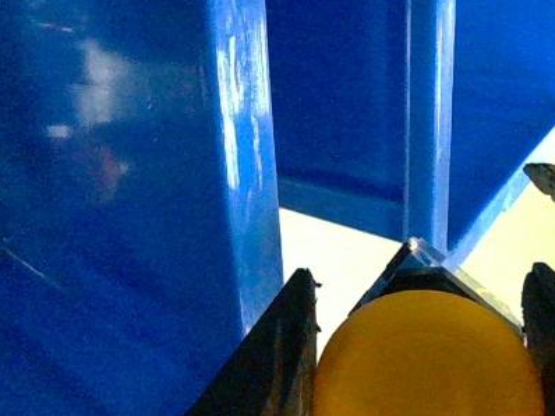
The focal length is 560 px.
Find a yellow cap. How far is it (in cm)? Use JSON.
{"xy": [426, 405], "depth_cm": 8.1}
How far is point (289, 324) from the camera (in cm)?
8.2
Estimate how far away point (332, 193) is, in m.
0.271
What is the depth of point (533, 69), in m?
0.524
